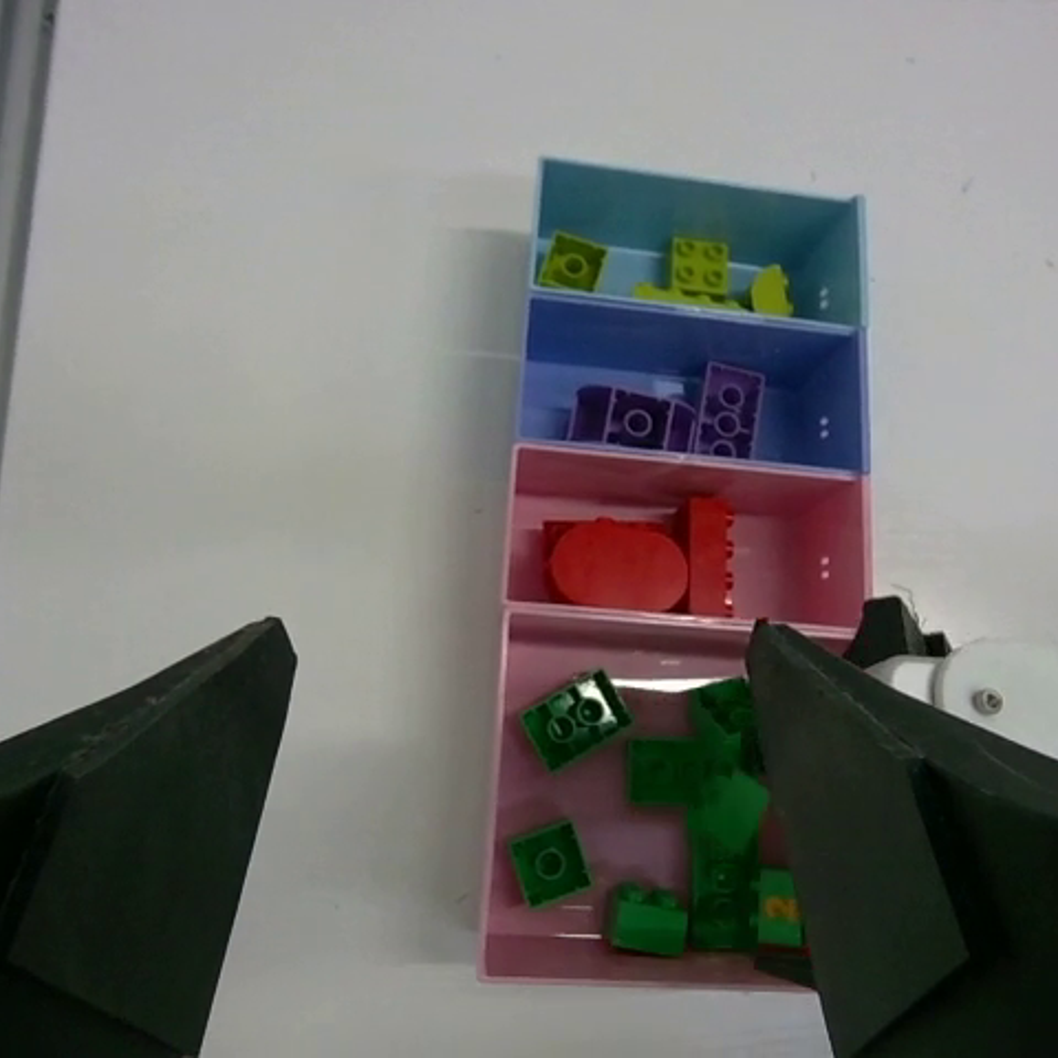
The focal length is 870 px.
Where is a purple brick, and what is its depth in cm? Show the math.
Position in the image: (730, 408)
Edge pixels: (699, 406), (760, 416)
Apparent size = √((760 - 699)² + (416 - 406)²) = 62 px
Real size ≈ 3.3 cm
Depth = focal length · real size / apparent size = 870 · 3.3 / 62 = 46.3 cm
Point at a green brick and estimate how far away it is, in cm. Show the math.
Position in the image: (549, 860)
Edge pixels: (538, 830), (561, 899)
Apparent size = √((561 - 538)² + (899 - 830)²) = 73 px
Real size ≈ 3.2 cm
Depth = focal length · real size / apparent size = 870 · 3.2 / 73 = 38.1 cm
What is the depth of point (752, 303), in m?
0.461
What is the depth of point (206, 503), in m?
0.435
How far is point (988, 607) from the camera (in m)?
0.470
